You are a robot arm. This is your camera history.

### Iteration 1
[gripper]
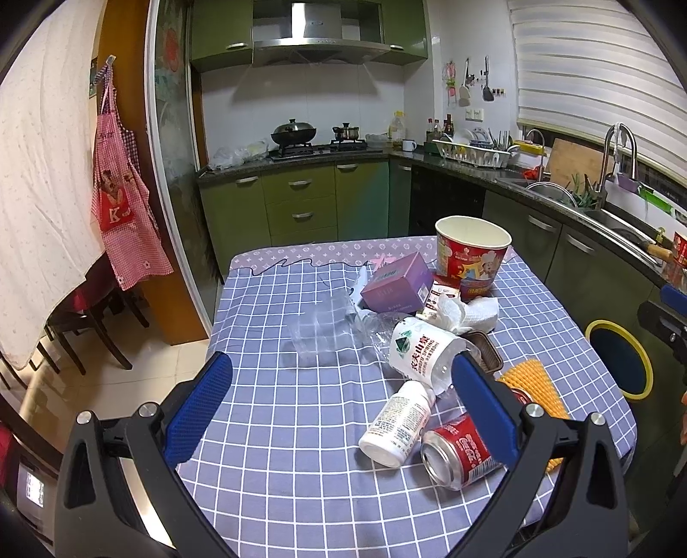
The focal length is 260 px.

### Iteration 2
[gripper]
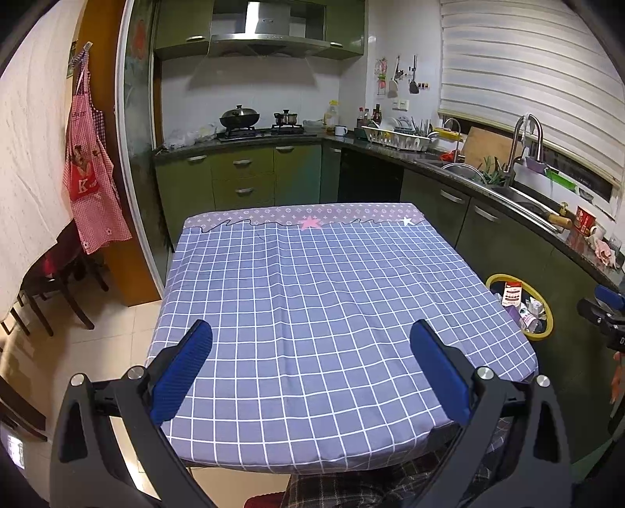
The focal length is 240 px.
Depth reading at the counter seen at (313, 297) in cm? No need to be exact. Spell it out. thirty-seven centimetres
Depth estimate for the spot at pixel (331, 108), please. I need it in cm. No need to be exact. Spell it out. two hundred nine centimetres
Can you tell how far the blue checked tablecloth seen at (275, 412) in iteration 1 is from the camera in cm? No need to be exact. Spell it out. twenty-six centimetres
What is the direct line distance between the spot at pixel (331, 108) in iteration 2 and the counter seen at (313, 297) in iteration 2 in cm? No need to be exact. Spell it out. two hundred thirty-two centimetres
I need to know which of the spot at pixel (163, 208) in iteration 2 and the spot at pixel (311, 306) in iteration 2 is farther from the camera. the spot at pixel (163, 208) in iteration 2
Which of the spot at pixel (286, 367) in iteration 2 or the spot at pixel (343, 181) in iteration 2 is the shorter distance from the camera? the spot at pixel (286, 367) in iteration 2
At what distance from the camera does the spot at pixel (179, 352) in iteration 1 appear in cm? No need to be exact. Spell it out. one hundred twenty-four centimetres
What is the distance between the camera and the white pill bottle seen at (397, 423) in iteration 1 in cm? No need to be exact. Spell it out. twenty centimetres
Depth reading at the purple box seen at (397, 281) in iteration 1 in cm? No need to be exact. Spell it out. thirty-three centimetres
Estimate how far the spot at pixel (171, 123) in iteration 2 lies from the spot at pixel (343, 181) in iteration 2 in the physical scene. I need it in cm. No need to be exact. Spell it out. one hundred fifty-four centimetres
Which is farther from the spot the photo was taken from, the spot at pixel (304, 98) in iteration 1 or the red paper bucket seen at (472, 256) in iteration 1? the spot at pixel (304, 98) in iteration 1
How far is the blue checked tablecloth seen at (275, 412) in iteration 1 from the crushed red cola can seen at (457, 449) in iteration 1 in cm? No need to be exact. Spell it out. nineteen centimetres
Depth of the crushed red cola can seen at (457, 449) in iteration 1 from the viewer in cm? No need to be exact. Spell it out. sixteen centimetres
